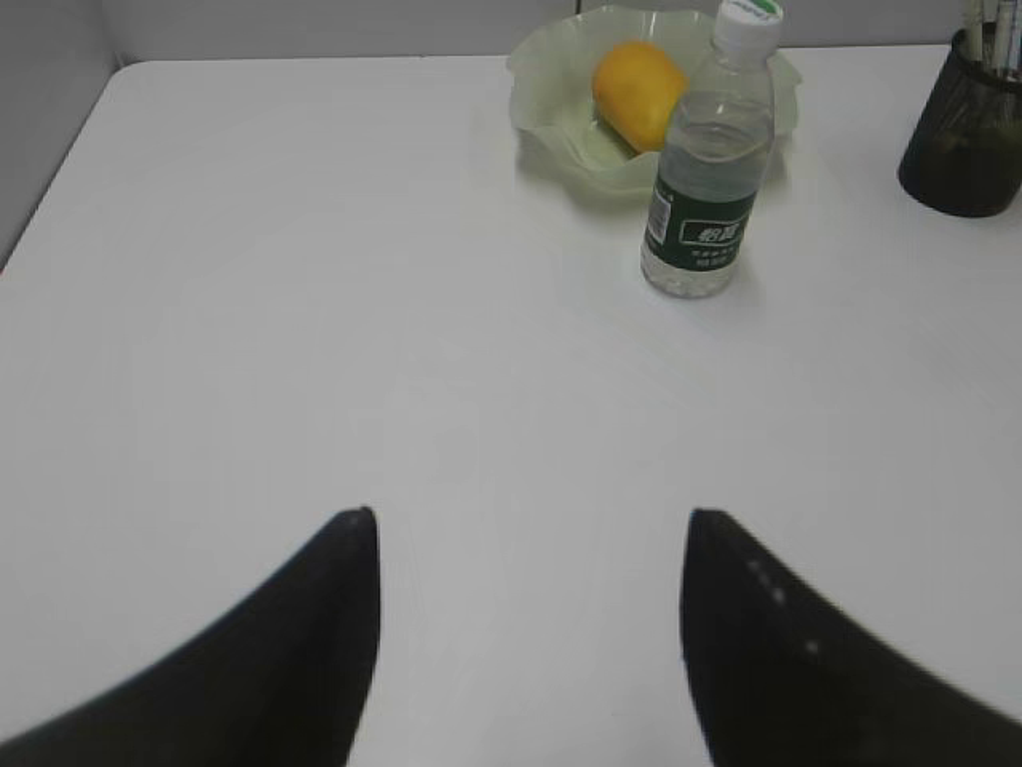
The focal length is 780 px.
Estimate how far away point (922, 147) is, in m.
0.54
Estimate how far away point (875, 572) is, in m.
0.36
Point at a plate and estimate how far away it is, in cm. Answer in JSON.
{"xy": [551, 88], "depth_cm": 59.7}
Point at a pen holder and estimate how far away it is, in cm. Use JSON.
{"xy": [962, 143], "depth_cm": 51.5}
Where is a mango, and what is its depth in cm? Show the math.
Pixel: (637, 95)
Edge pixels: (609, 125), (673, 61)
Apparent span = √((673 - 609)² + (125 - 61)²) = 91 px
Physical span ≈ 6.6 cm
Depth = focal length × physical span / apparent span = 780 × 6.6 / 91 = 56.6 cm
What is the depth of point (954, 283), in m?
0.50
